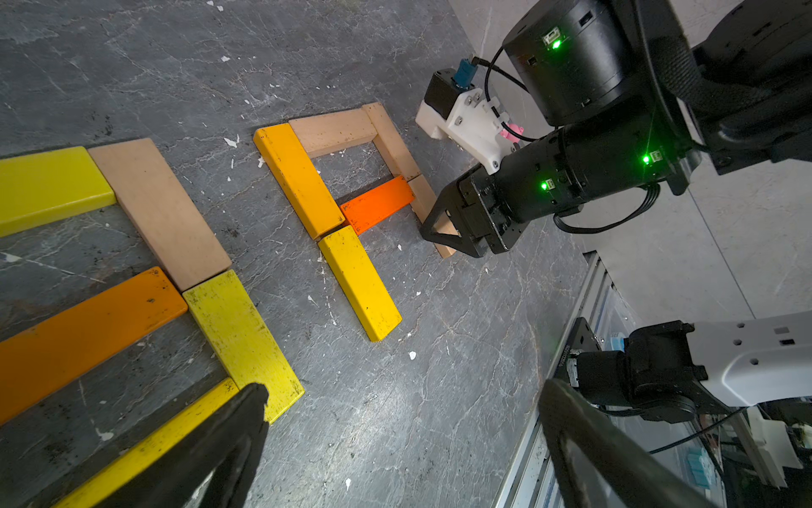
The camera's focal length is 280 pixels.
[INFO] the yellow bar located at column 221, row 305 or the orange bar located at column 376, row 205 nearest fingertips: The yellow bar.
